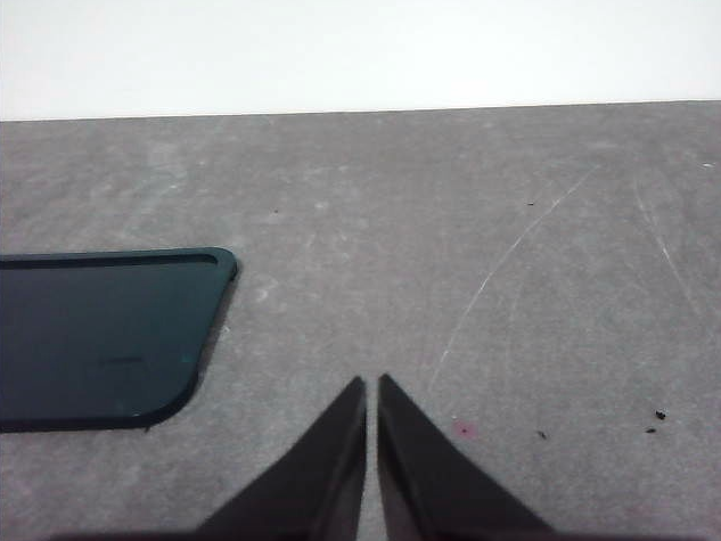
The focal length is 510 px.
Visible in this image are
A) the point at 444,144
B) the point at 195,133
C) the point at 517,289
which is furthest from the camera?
the point at 195,133

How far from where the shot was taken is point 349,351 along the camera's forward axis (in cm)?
30.1

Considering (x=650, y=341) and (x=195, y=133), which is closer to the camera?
(x=650, y=341)

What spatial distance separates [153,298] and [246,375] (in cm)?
10.2

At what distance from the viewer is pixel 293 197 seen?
0.476 metres

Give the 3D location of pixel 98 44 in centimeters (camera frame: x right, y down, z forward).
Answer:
(-32.3, -27.9, 64.2)

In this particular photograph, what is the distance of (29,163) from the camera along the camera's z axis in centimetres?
56.5

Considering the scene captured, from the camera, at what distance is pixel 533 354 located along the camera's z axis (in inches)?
11.48

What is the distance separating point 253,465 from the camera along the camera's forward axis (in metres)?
0.239

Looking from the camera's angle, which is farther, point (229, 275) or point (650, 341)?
point (229, 275)

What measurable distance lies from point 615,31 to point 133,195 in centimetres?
58.5

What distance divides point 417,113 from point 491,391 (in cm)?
48.1

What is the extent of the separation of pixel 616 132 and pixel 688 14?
185 mm

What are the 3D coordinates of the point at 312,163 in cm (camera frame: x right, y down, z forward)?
(-5.0, -11.3, 54.3)

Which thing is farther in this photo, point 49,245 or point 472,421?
point 49,245

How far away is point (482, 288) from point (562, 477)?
14.4cm

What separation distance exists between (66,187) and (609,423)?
1.668 feet

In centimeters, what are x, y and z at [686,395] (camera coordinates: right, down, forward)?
(16.8, 6.5, 26.3)

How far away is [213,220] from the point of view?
0.444 metres

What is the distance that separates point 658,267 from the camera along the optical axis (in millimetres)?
360

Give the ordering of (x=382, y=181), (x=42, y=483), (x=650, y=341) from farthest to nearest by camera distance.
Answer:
(x=382, y=181) > (x=650, y=341) > (x=42, y=483)

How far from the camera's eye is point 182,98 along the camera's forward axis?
675mm

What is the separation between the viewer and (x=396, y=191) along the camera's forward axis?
47.8cm
